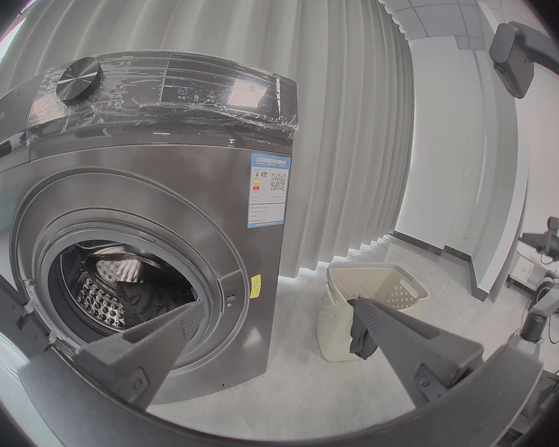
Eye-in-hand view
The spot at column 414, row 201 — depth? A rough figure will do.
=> 1797 mm
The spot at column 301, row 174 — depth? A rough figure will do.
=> 834 mm
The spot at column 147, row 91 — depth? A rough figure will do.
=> 114 mm
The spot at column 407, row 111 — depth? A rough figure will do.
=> 1349 mm
